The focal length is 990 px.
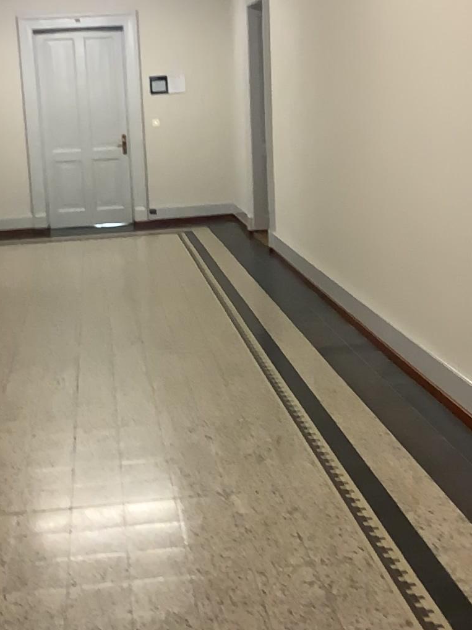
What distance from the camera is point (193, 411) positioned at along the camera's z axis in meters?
4.81

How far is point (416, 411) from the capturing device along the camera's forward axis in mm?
4752

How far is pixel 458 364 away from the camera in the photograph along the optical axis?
4688 millimetres

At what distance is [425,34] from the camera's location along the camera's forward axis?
15.5 ft

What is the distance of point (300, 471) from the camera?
4.06 meters

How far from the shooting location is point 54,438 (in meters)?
4.47

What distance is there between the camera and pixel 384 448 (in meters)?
4.26

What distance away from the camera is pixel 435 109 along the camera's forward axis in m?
4.70

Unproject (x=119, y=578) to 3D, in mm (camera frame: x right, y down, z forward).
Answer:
(-376, 843, 3227)

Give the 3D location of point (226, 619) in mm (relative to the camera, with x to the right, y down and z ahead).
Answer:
(-31, 893, 2979)

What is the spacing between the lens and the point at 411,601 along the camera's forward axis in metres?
3.07
